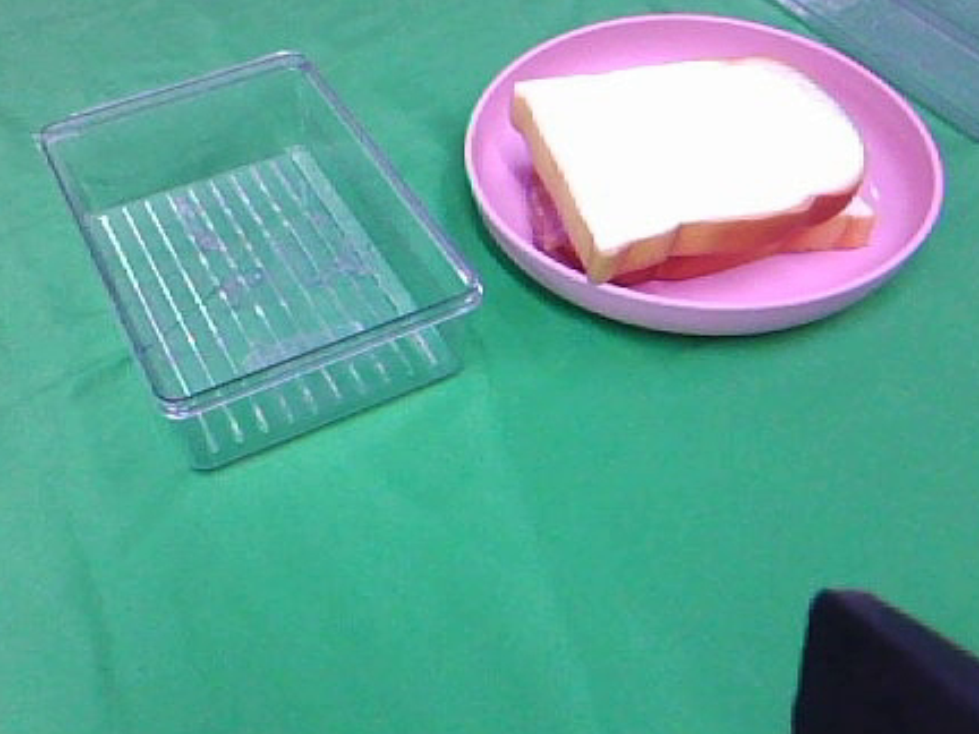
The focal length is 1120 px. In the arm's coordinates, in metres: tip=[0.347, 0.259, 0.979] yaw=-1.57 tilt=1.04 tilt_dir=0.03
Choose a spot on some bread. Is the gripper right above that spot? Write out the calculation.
Bread: at (701, 155)
Spot straight below the gripper: below the image
Offset right in the image ~ 0.133 m
Offset up in the image ~ 0.338 m
Image right, in the arm's axes = (cos(yaw), sin(yaw)) = (cos(-1.57), sin(-1.57)) = (0.001, -1.000)
Image up, in the arm's axes = (-sin(yaw), cos(yaw)) = (1.000, 0.001)
Move = offset right * image right + offset up * image up = 0.133 * (0.001, -1.000) + 0.338 * (1.000, 0.001) = (0.338, -0.133) m
Target = tip + move = (0.347, 0.259) + (0.338, -0.133) = (0.685, 0.126) m
Distance to move = sqrt(0.338**2 + (-0.133)**2) = 0.363 m
Lined up (within 0.02 m)? 0.363 >= 0.02, so no
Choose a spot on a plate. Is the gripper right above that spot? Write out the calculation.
Plate: at (782, 291)
Spot straight below the gripper: below the image
Offset right in the image ~ 0.165 m
Offset up in the image ~ 0.285 m
Image right, in the arm's axes = (cos(yaw), sin(yaw)) = (cos(-1.57), sin(-1.57)) = (0.001, -1.000)
Image up, in the arm's axes = (-sin(yaw), cos(yaw)) = (1.000, 0.001)
Move = offset right * image right + offset up * image up = 0.165 * (0.001, -1.000) + 0.285 * (1.000, 0.001) = (0.285, -0.165) m
Target = tip + move = (0.347, 0.259) + (0.285, -0.165) = (0.632, 0.094) m
Distance to move = sqrt(0.285**2 + (-0.165)**2) = 0.329 m
Lined up (within 0.02 m)? 0.329 >= 0.02, so no
